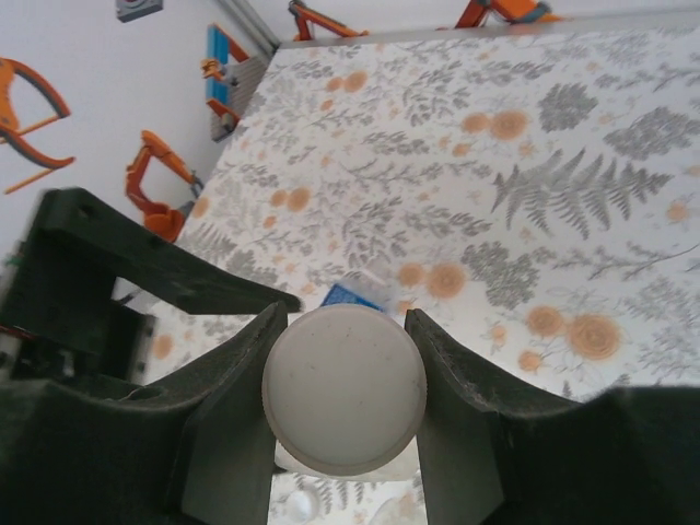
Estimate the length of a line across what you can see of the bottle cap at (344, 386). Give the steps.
Physical size: about 4.2 cm
Edges: (333, 478), (354, 304)
Apparent size = sqrt((354 - 333)^2 + (478 - 304)^2) = 175 px
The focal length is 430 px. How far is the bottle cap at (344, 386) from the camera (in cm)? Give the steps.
Distance = focal length * physical size / apparent size = 430 * 4.2 / 175 = 10.3 cm
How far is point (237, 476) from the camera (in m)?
0.08
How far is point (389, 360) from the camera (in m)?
0.10
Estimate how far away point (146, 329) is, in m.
0.24
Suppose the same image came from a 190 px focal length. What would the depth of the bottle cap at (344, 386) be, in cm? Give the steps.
Distance = focal length * physical size / apparent size = 190 * 4.2 / 175 = 4.6 cm
